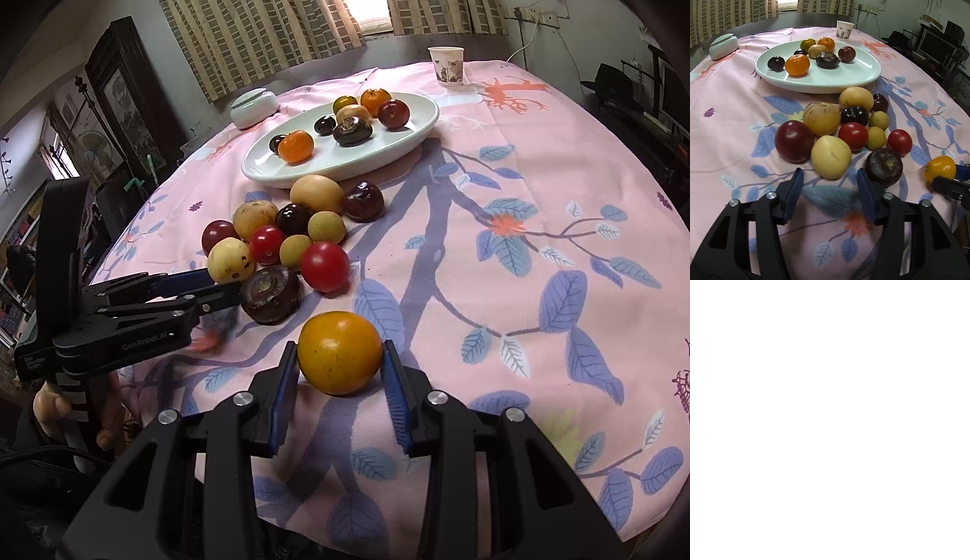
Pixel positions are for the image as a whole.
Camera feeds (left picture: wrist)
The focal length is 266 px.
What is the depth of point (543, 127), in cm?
20.6
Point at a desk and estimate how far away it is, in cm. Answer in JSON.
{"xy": [539, 181], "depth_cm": 16.8}
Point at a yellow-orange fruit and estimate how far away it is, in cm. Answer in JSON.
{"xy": [340, 358], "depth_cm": 9.9}
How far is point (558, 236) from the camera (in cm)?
13.3
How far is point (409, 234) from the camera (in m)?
0.182
